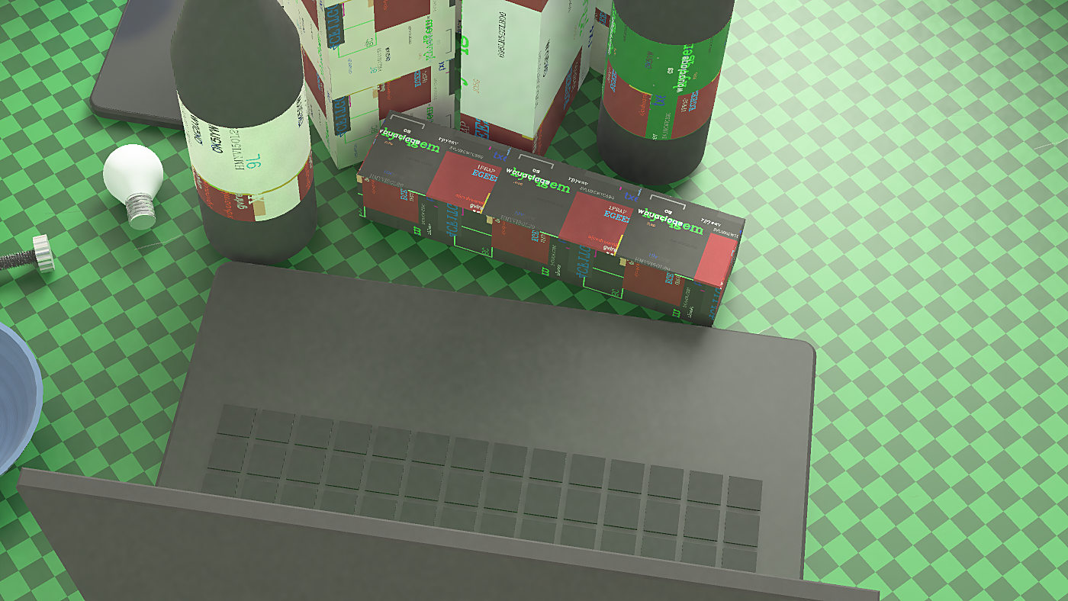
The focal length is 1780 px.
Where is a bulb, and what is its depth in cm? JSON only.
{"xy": [134, 182], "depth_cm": 92.1}
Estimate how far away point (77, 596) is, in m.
0.824
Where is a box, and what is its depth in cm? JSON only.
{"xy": [549, 217], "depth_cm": 90.3}
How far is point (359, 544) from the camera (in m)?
0.638
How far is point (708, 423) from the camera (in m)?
0.873
